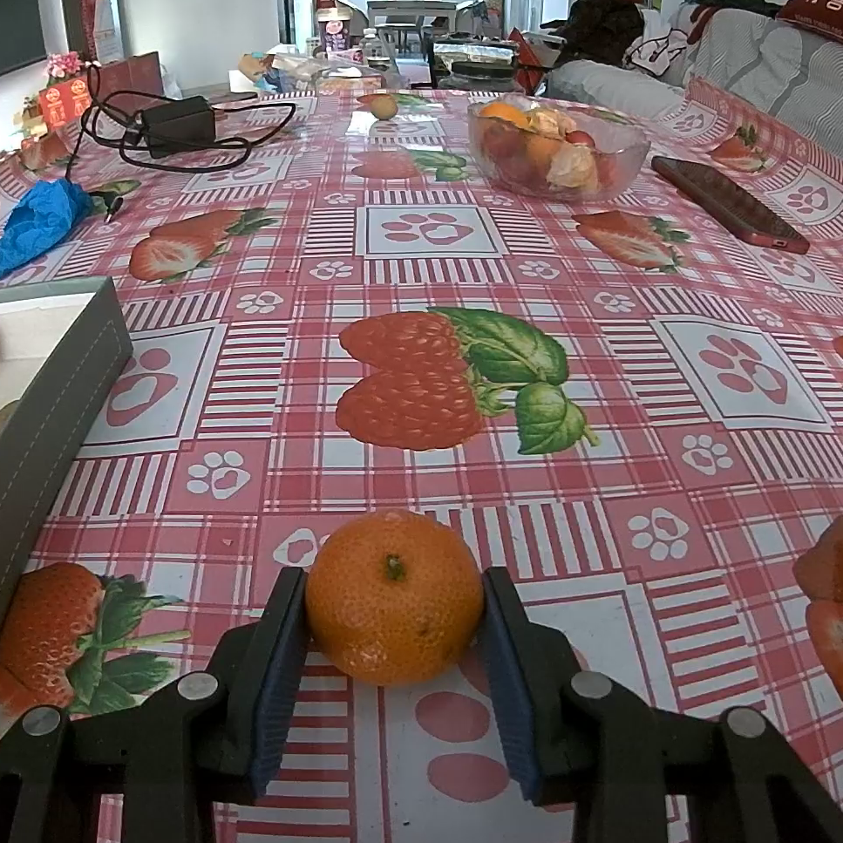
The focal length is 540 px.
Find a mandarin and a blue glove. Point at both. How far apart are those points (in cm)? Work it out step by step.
Mandarin: at (393, 594), depth ≈ 9.7 cm
Blue glove: at (49, 212), depth ≈ 29.0 cm
Gap across the image ≈ 30.6 cm
Depth gap = 29.0 - 9.7 = 19.3 cm
Total distance = √(gap across the image² + depth gap²) = √(30.6² + 19.3²) = 36.2 cm
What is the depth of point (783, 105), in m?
1.223
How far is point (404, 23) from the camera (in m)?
4.428
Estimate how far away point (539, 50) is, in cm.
198.3
